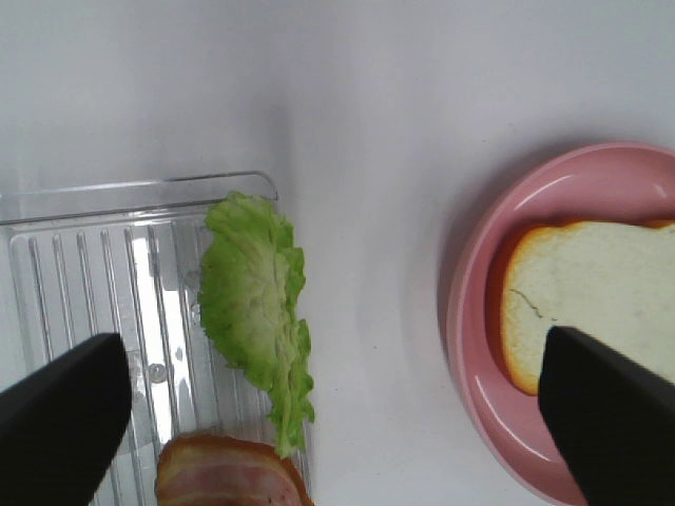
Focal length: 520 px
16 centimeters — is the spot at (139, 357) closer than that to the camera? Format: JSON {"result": false}
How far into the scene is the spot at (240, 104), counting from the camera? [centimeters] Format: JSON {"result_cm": 27.7}
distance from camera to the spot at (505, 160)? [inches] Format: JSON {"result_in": 12.2}
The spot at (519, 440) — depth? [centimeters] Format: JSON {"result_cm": 30.4}
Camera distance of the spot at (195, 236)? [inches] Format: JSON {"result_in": 10.8}
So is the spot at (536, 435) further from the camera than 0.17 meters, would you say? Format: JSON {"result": true}
